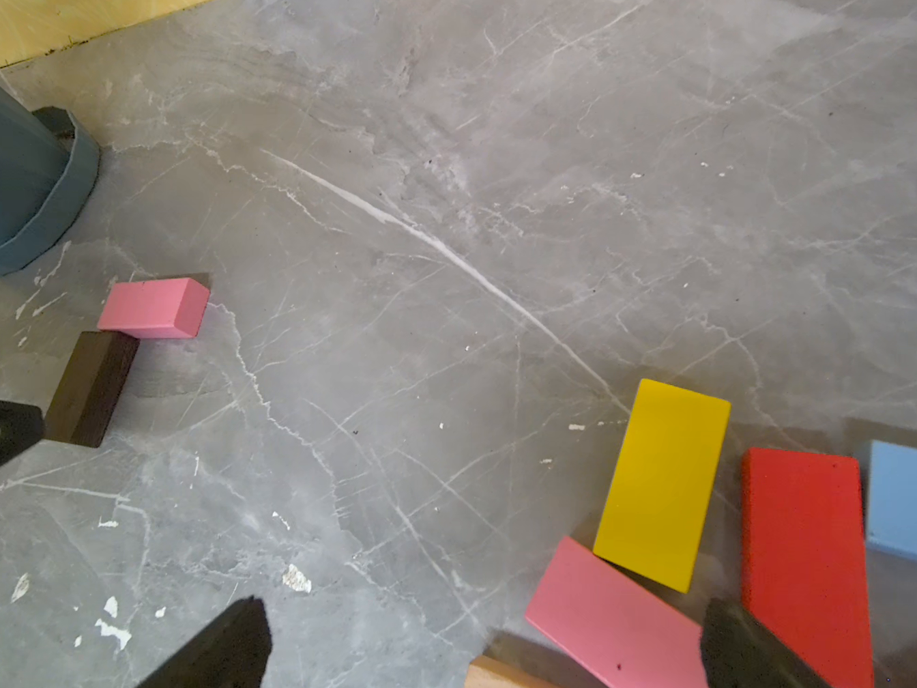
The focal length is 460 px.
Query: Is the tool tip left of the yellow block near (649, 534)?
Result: yes
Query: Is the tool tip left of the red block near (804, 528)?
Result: yes
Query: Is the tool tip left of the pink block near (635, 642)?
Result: yes
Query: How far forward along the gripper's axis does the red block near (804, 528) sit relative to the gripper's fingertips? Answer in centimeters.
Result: Around 4.2 centimeters to go.
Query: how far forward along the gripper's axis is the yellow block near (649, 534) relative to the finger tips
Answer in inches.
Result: Looks like 2.0 inches.
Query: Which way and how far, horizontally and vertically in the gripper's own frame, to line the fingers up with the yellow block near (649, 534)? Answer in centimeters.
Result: It's 5.7 centimeters right and 2.9 centimeters down in the gripper's frame.
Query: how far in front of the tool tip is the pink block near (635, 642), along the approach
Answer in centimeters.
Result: Still 3.0 centimeters.
